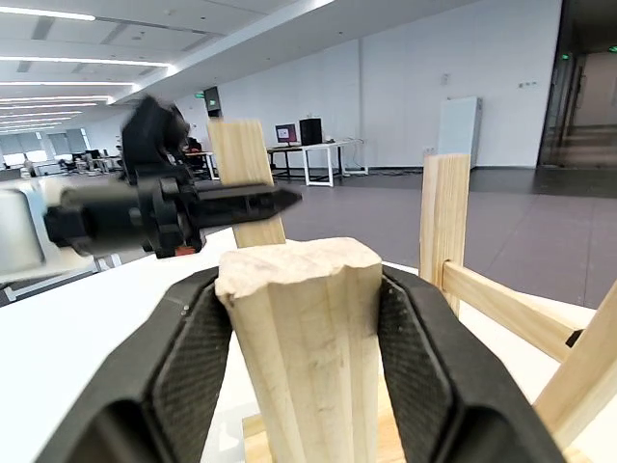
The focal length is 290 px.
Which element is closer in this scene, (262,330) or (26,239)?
(262,330)

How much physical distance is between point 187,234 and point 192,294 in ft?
0.39

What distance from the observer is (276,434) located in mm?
101

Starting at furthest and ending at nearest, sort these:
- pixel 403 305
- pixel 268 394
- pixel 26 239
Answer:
pixel 26 239
pixel 268 394
pixel 403 305

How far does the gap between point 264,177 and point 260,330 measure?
141 millimetres

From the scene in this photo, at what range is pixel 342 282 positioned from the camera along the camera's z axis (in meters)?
0.08

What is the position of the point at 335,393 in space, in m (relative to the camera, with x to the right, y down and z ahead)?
(0.009, 0.048, 0.098)

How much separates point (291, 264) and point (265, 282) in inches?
0.44

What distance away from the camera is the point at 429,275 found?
0.25 m

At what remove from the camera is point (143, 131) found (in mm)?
178

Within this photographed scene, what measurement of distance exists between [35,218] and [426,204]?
263 millimetres

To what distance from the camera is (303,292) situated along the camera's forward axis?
82 mm

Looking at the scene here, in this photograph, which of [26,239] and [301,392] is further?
[26,239]

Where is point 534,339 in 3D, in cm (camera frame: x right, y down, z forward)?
(13.4, 5.3, 17.3)

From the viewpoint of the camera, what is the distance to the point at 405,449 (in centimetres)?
6.8

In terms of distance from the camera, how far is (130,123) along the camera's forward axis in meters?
0.18

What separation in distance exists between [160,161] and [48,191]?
0.06 metres

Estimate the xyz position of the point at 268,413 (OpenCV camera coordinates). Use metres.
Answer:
(-0.013, 0.054, 0.097)

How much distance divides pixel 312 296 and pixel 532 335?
0.17m

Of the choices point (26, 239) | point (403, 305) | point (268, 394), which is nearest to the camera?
point (403, 305)

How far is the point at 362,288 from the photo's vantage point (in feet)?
0.28

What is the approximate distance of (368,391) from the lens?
0.10 metres
